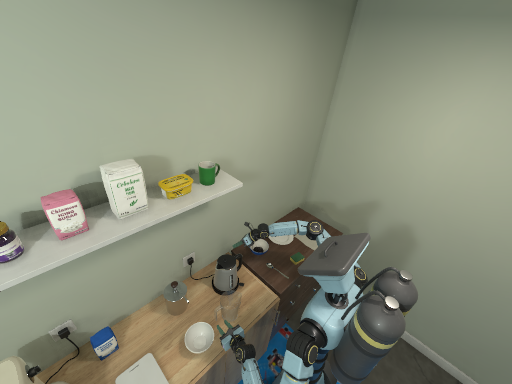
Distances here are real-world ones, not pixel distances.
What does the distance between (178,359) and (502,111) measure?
2154 mm

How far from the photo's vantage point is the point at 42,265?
68.2 cm

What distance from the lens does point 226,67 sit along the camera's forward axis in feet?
3.52

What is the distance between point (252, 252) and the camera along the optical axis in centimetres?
176.7

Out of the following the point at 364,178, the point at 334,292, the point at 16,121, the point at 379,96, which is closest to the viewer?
the point at 16,121

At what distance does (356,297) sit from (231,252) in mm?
1015

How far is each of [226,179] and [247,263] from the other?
0.80 meters

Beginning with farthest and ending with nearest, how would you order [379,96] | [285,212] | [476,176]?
[285,212] > [379,96] > [476,176]

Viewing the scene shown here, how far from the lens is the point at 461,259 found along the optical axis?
5.401ft

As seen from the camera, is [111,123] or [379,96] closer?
[111,123]

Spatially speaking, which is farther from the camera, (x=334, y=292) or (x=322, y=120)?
(x=322, y=120)

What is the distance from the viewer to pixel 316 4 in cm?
130.7

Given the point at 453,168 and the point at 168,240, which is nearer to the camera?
the point at 168,240

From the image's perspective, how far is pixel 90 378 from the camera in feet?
3.55

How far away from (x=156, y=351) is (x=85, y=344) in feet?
1.18

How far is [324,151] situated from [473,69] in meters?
1.05

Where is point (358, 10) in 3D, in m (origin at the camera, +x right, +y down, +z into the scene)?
(0.690, -1.222, 1.581)

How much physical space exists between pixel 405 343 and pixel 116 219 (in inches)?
102.62

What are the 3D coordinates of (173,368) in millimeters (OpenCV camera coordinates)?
(-402, 861, 1145)

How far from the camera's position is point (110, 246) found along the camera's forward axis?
1055 mm

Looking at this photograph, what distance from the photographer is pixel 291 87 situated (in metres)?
1.47

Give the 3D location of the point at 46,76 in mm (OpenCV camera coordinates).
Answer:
(-596, -328, 668)

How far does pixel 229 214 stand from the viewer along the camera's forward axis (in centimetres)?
159.8
